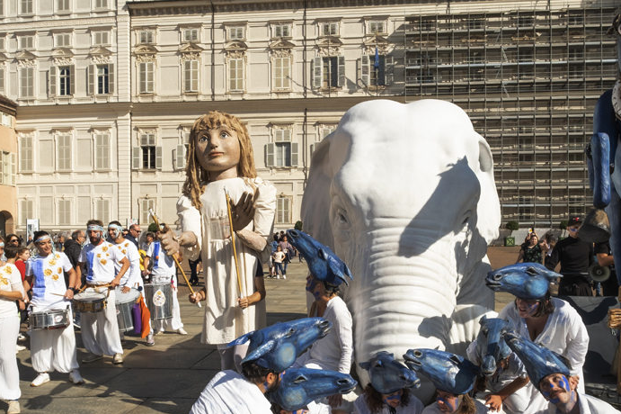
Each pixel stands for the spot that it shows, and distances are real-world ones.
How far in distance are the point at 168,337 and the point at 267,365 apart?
635 cm

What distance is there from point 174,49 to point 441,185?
36218 millimetres

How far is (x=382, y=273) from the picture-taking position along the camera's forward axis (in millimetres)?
3924

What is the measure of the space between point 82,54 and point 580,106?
30126mm

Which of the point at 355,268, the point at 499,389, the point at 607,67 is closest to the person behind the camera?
the point at 499,389

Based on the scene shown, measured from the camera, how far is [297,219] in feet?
118

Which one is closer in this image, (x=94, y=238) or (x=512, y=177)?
(x=94, y=238)

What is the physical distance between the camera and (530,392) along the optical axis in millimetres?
3628

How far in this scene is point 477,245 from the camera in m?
4.42

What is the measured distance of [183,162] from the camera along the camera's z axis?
3749cm

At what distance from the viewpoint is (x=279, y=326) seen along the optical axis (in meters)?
2.99

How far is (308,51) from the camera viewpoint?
1472 inches

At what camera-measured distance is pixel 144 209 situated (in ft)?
122

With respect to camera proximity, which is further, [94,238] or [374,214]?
[94,238]

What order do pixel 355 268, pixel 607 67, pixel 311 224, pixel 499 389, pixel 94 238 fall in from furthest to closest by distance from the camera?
pixel 607 67 > pixel 94 238 > pixel 311 224 > pixel 355 268 > pixel 499 389

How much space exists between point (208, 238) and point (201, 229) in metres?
0.09

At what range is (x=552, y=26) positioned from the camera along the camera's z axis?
119ft

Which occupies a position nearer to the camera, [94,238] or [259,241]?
[259,241]

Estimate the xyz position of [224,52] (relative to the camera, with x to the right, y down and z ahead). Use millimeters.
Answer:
(-5250, -9339, 37776)

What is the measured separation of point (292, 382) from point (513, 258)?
24.6 m

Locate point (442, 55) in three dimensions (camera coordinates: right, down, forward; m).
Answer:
(7.88, -8.97, 36.86)

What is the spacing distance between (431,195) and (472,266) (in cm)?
64

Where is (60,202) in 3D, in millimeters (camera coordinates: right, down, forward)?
(-15296, -210, 37428)
